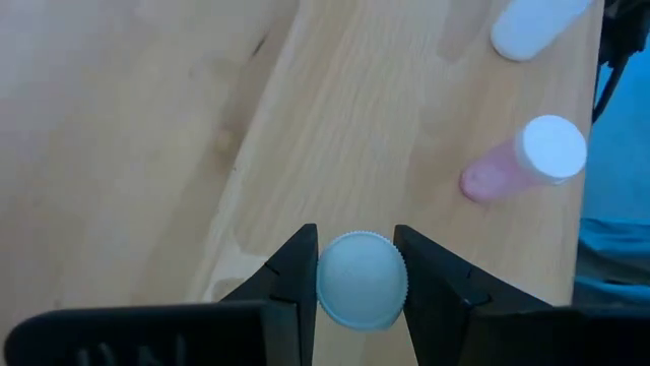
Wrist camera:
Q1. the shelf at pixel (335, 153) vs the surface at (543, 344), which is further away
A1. Given the shelf at pixel (335, 153) and the surface at (543, 344), the farther one from the lens is the shelf at pixel (335, 153).

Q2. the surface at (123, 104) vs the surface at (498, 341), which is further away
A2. Given the surface at (123, 104) and the surface at (498, 341), the farther one from the lens is the surface at (123, 104).

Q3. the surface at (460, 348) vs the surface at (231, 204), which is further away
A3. Given the surface at (460, 348) and the surface at (231, 204), the farther one from the lens is the surface at (231, 204).

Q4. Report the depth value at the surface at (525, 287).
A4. Measured from the camera, the surface at (525, 287) is 177 millimeters away.

